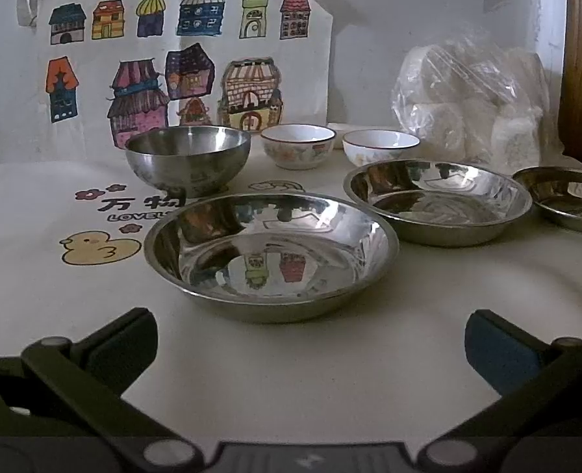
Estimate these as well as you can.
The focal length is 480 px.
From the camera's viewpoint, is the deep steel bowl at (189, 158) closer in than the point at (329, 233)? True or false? False.
